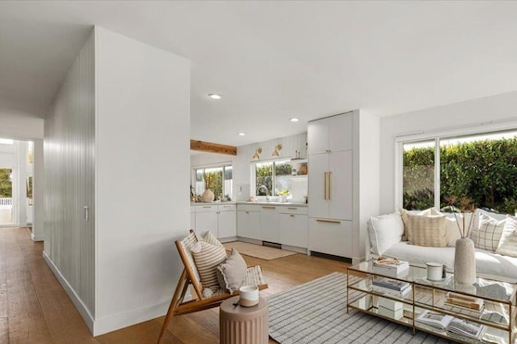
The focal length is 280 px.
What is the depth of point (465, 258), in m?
2.113
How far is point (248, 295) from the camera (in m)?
1.810
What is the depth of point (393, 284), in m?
2.400
